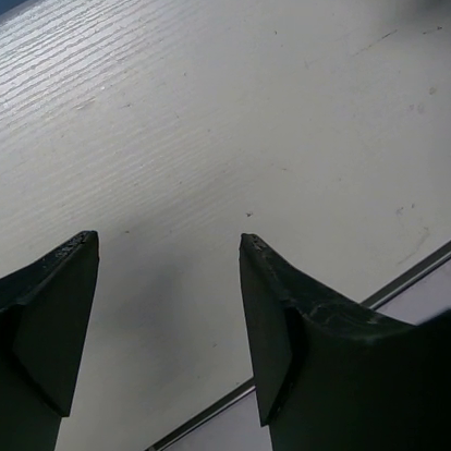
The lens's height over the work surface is 254 millimeters.
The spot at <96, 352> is 0 millimeters above the work surface.
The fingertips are 110 millimeters off the work surface.
